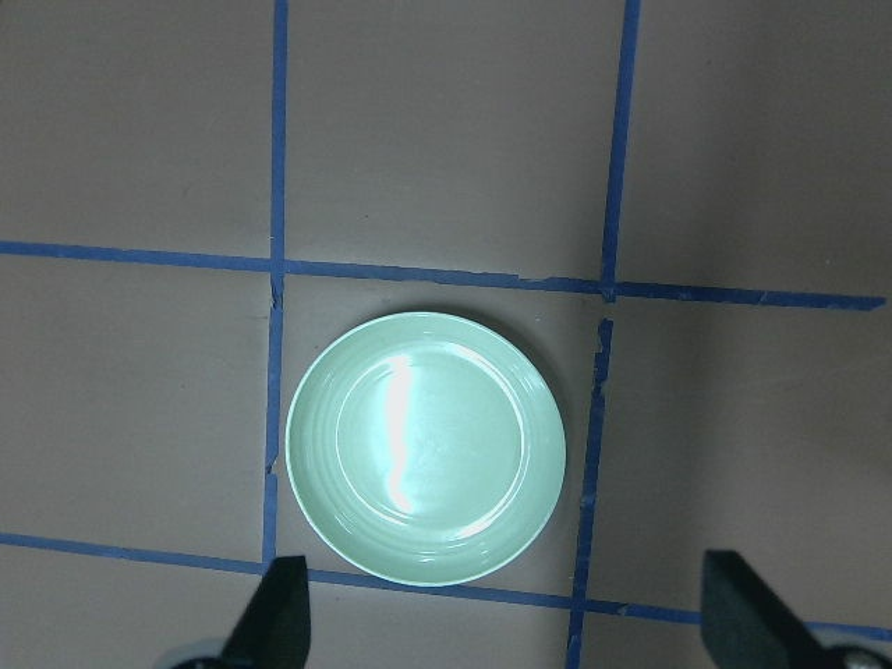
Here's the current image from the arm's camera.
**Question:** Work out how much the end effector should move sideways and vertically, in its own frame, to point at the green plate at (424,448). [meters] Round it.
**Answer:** Go 0.03 meters to the left and 0.06 meters down.

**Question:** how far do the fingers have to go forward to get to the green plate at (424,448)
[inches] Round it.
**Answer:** 13 inches.

